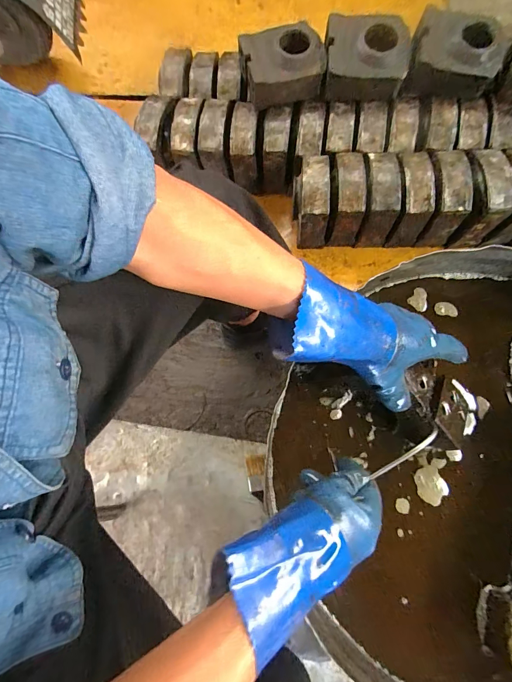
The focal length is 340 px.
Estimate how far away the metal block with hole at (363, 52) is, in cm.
78.9
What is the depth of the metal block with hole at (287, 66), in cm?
78.3
